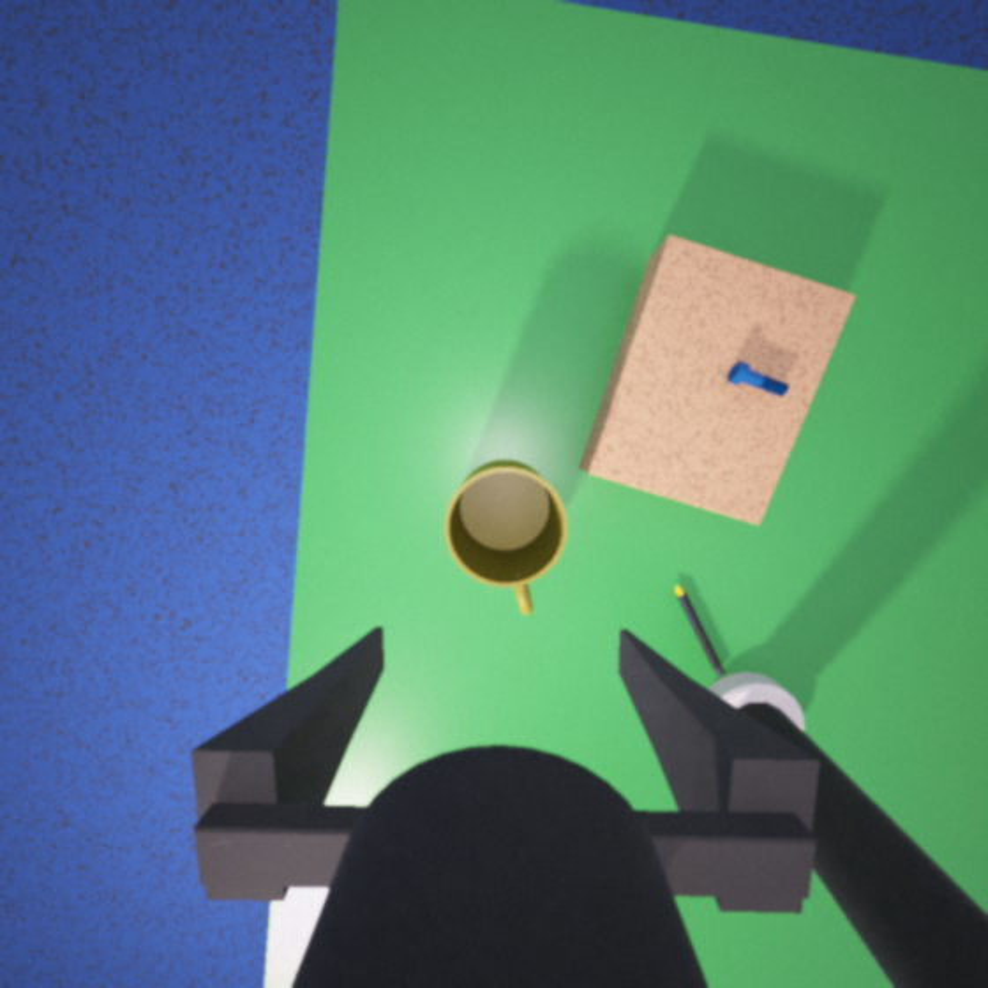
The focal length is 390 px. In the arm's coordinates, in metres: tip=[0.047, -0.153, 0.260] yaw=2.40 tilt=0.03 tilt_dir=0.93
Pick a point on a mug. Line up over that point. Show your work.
Mug: at (507, 526)
Going straight down, the gripper lands at: (500, 526)
Gap right in the picture ≈ 0.006 m
Gap up in the picture ≈ 0.000 m
Picture right, in the arm's axes = (cos(yaw), sin(yaw)) = (cos(2.40), sin(2.40)) = (-0.737, 0.675)
Picture up, in the arm's axes = (-sin(yaw), cos(yaw)) = (-0.675, -0.737)
Move = gap right × picture right + gap up × picture up = 0.006 × (-0.737, 0.675) + 0.000 × (-0.675, -0.737) = (-0.004, 0.004) m
New position = tip + move = (0.047, -0.153) + (-0.004, 0.004) = (0.043, -0.149) m
Length of the move = √((-0.004)² + 0.004²) = 0.006 m
Lined up before moving (within 0.02 m)? 0.006 < 0.02, so yes
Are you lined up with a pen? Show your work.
Pen: at (699, 632)
Going straight down, the gripper lands at: (500, 526)
Gap right in the picture ≈ 0.181 m
Gap up in the picture ≈ -0.096 m
Picture right, in the arm's axes = (cos(yaw), sin(yaw)) = (cos(2.40), sin(2.40)) = (-0.737, 0.675)
Picture up, in the arm's axes = (-sin(yaw), cos(yaw)) = (-0.675, -0.737)
Move = gap right × picture right + gap up × picture up = 0.181 × (-0.737, 0.675) + (-0.096) × (-0.675, -0.737) = (-0.069, 0.193) m
New position = tip + move = (0.047, -0.153) + (-0.069, 0.193) = (-0.022, 0.040) m
Length of the move = √((-0.069)² + 0.193²) = 0.205 m
Lined up (within 0.02 m)? 0.205 ≥ 0.02, so no
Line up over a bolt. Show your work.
Bolt: at (755, 380)
Going straight down, the gripper lands at: (500, 526)
Gap right in the picture ≈ 0.181 m
Gap up in the picture ≈ 0.118 m
Picture right, in the arm's axes = (cos(yaw), sin(yaw)) = (cos(2.40), sin(2.40)) = (-0.737, 0.675)
Picture up, in the arm's axes = (-sin(yaw), cos(yaw)) = (-0.675, -0.737)
Move = gap right × picture right + gap up × picture up = 0.181 × (-0.737, 0.675) + 0.118 × (-0.675, -0.737) = (-0.213, 0.035) m
New position = tip + move = (0.047, -0.153) + (-0.213, 0.035) = (-0.166, -0.118) m
Length of the move = √((-0.213)² + 0.035²) = 0.216 m
Lined up before moving (within 0.02 m)? 0.216 ≥ 0.02, so no
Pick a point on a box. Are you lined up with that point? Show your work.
Box: at (685, 385)
Going straight down, the gripper lands at: (500, 526)
Gap right in the picture ≈ 0.137 m
Gap up in the picture ≈ 0.116 m
Picture right, in the arm's axes = (cos(yaw), sin(yaw)) = (cos(2.40), sin(2.40)) = (-0.737, 0.675)
Picture up, in the arm's axes = (-sin(yaw), cos(yaw)) = (-0.675, -0.737)
Move = gap right × picture right + gap up × picture up = 0.137 × (-0.737, 0.675) + 0.116 × (-0.675, -0.737) = (-0.179, 0.007) m
New position = tip + move = (0.047, -0.153) + (-0.179, 0.007) = (-0.132, -0.146) m
Length of the move = √((-0.179)² + 0.007²) = 0.179 m
Lined up (within 0.02 m)? 0.179 ≥ 0.02, so no
